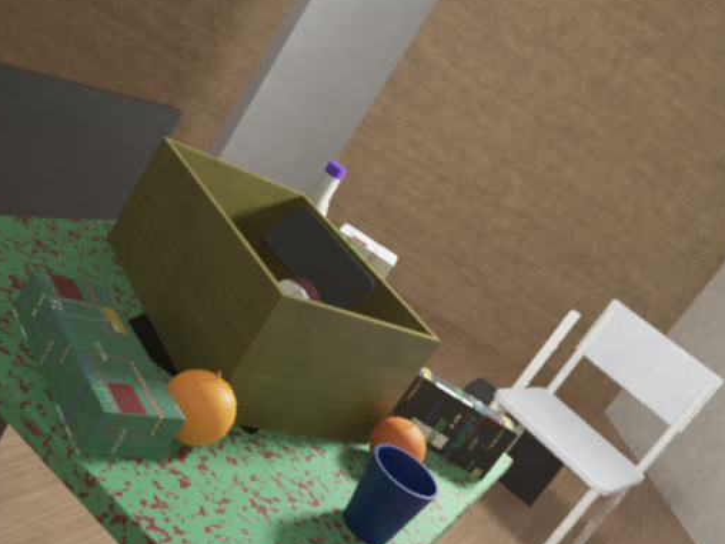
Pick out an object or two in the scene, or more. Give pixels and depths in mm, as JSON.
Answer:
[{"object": "box", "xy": [96, 369], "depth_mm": 756}, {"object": "cup", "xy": [387, 499], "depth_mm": 845}, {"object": "phone", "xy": [317, 259], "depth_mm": 1066}]

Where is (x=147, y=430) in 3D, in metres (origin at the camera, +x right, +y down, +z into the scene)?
(-0.197, 0.145, 0.753)

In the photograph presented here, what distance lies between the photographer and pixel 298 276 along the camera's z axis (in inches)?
41.63

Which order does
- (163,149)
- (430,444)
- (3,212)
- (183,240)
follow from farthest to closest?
(3,212) > (430,444) > (163,149) > (183,240)

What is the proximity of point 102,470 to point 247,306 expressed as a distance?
9.32 inches

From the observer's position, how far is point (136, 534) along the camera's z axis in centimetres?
69.0

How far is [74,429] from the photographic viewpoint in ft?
2.401

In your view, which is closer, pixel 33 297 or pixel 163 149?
pixel 33 297

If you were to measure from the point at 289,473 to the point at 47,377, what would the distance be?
0.909ft

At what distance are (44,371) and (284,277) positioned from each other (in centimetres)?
51.2

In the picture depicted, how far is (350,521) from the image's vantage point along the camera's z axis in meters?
0.873

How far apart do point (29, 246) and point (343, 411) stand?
0.434 m

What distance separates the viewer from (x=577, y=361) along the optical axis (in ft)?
9.328

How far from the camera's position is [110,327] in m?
0.836

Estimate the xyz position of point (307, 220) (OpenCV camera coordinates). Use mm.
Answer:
(-73, -68, 1090)

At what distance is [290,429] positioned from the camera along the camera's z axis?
97.2 centimetres

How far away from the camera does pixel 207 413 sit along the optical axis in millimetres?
799

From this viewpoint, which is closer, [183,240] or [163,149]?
[183,240]
